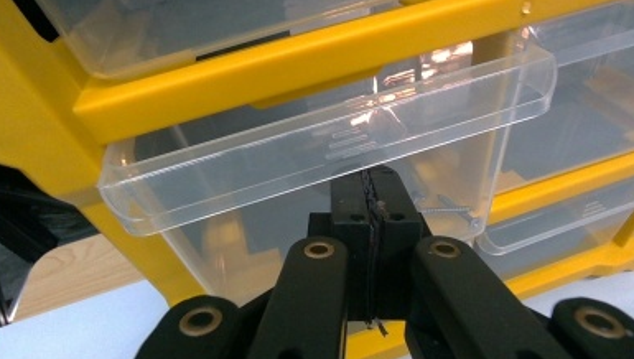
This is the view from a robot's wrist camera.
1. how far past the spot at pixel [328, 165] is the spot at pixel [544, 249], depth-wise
13 cm.
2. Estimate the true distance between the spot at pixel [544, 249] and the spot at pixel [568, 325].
19 cm.
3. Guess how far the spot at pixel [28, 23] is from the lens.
8 cm.
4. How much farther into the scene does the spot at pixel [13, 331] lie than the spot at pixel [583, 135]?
15 cm.
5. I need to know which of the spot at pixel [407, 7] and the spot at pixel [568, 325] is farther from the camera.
The spot at pixel [407, 7].
